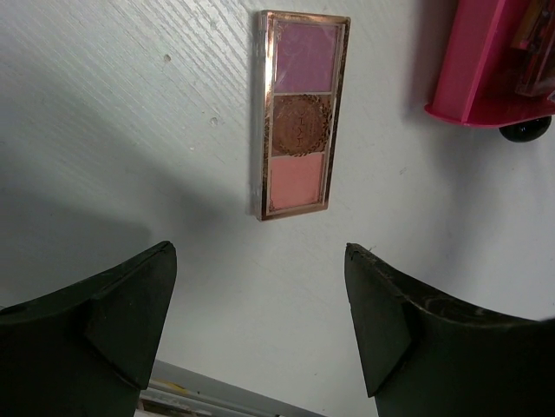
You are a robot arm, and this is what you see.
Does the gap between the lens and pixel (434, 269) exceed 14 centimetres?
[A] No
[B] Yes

B

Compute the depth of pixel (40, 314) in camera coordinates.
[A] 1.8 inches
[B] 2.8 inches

B

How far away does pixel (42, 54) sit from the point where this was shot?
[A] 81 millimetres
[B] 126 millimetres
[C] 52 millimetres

B

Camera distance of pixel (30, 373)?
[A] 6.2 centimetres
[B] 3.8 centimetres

A

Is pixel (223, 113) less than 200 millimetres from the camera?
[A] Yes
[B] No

A

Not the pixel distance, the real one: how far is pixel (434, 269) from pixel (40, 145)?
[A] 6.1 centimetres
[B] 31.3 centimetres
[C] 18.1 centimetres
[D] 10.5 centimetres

B

